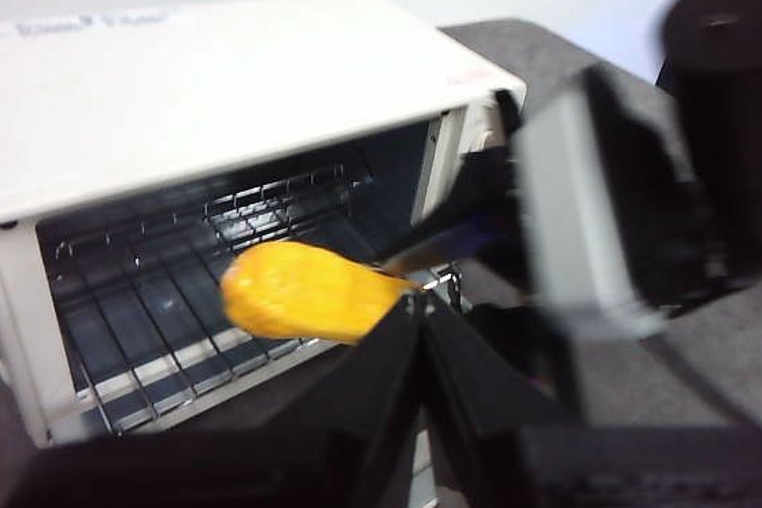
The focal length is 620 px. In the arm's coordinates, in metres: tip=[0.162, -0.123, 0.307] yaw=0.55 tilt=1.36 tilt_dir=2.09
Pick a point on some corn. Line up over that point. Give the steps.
Corn: at (302, 290)
Where the gripper would land: below the picture
Error right in the picture ≈ -0.032 m
Error up in the picture ≈ 0.064 m
Picture right, in the arm's axes = (cos(yaw), sin(yaw)) = (cos(0.55), sin(0.55)) = (0.853, 0.523)
Picture up, in the arm's axes = (-sin(yaw), cos(yaw)) = (-0.523, 0.853)
Move = error right · picture right + error up · picture up = -0.032 · (0.853, 0.523) + 0.064 · (-0.523, 0.853) = (-0.061, 0.038) m
New position = tip + move = (0.162, -0.123) + (-0.061, 0.038) = (0.101, -0.085) m
Length of the move = √((-0.061)² + 0.038²) = 0.072 m
Lined up before the move (within 0.02 m)? 0.072 ≥ 0.02, so no
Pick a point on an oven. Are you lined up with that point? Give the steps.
Oven: at (219, 75)
Where the gripper would land: below the picture
Error right in the picture ≈ -0.116 m
Error up in the picture ≈ 0.279 m
Picture right, in the arm's axes = (cos(yaw), sin(yaw)) = (cos(0.55), sin(0.55)) = (0.853, 0.523)
Picture up, in the arm's axes = (-sin(yaw), cos(yaw)) = (-0.523, 0.853)
Move = error right · picture right + error up · picture up = -0.116 · (0.853, 0.523) + 0.279 · (-0.523, 0.853) = (-0.245, 0.177) m
New position = tip + move = (0.162, -0.123) + (-0.245, 0.177) = (-0.083, 0.054) m
Length of the move = √((-0.245)² + 0.177²) = 0.302 m
Lined up (within 0.02 m)? 0.302 ≥ 0.02, so no
